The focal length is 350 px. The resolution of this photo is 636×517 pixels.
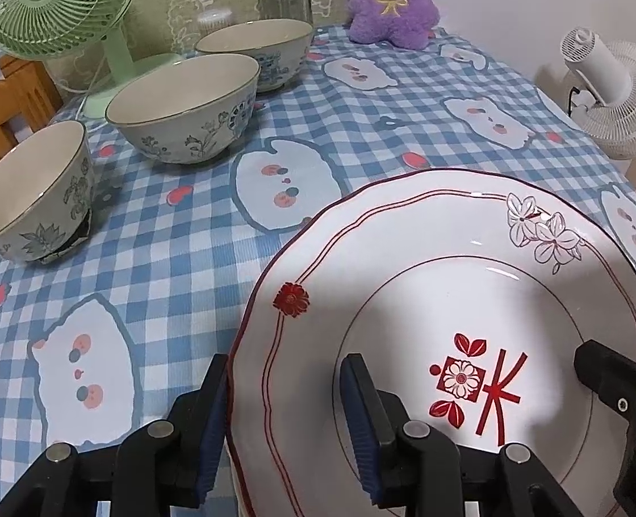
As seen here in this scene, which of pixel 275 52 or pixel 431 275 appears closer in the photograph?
pixel 431 275

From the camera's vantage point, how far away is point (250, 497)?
79mm

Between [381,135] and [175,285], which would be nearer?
[175,285]

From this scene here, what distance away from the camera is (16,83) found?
0.369m

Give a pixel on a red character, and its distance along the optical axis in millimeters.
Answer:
(501, 392), 118 millimeters

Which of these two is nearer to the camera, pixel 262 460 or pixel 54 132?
pixel 262 460

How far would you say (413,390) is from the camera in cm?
12.3

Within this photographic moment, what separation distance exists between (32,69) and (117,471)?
0.639 metres

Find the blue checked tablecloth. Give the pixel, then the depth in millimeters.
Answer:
(146, 262), 211 millimeters

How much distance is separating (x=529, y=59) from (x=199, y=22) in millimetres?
684

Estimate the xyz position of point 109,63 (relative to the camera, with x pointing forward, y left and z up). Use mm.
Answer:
(365, 279, 276)

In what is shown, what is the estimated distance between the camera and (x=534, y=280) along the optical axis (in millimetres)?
136

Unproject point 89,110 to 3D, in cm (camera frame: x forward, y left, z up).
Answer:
(37.3, 30.7, 20.9)

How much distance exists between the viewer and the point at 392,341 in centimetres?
13.2

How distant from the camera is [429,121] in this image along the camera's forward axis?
302mm

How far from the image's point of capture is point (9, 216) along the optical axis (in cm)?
20.1

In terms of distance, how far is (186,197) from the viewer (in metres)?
0.248

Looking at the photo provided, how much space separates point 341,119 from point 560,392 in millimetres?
271

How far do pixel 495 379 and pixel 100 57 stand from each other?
66.5 centimetres
